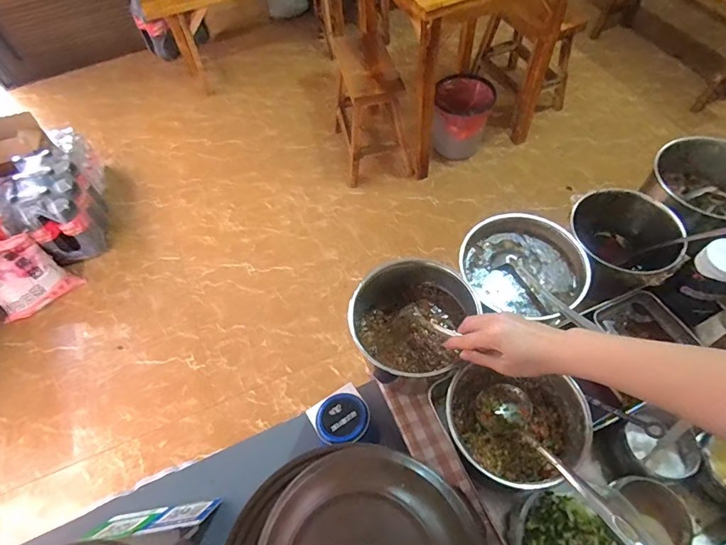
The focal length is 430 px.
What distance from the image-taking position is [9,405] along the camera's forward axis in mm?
1313

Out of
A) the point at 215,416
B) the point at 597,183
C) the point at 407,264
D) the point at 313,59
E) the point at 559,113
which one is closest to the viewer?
the point at 407,264

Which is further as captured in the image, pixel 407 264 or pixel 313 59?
pixel 313 59

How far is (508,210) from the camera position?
169.6 centimetres

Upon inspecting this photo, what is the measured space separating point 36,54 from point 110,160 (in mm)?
854

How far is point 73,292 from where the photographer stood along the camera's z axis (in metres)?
1.519

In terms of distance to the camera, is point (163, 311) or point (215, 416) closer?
point (215, 416)

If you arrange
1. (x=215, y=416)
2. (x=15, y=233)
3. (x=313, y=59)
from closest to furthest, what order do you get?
1. (x=215, y=416)
2. (x=15, y=233)
3. (x=313, y=59)

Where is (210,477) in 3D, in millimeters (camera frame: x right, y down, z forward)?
(-226, 303, 638)

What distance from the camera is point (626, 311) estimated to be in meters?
0.645

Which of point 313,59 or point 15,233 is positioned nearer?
point 15,233

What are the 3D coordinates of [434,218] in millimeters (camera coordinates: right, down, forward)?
(285, -216, 1708)

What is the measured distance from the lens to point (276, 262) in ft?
5.245

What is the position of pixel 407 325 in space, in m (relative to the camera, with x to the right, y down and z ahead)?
(0.063, 0.075, 0.609)

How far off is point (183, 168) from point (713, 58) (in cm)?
234.5

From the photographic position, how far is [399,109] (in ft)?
5.273

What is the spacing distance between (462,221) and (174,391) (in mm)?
1195

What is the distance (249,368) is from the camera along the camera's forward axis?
1.367m

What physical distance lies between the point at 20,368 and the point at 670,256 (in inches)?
69.45

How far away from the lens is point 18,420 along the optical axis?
129.1 cm

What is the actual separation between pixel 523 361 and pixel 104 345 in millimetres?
1406

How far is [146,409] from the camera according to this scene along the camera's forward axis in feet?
4.268

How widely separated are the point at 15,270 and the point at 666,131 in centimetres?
251.0
